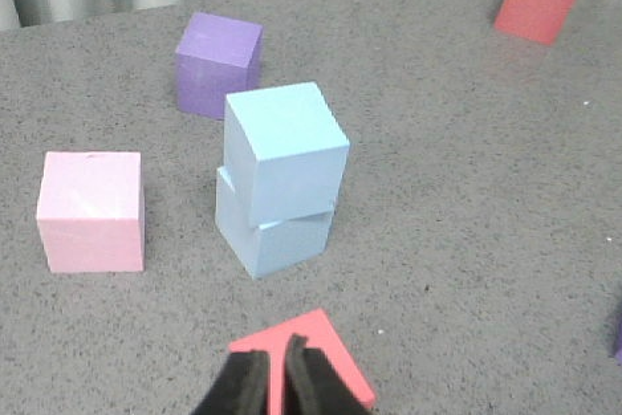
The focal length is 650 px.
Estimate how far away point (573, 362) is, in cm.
44.4
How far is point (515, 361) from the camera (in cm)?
44.0
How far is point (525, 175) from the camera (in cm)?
55.5
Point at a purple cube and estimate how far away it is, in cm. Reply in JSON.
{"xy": [216, 57], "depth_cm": 51.6}
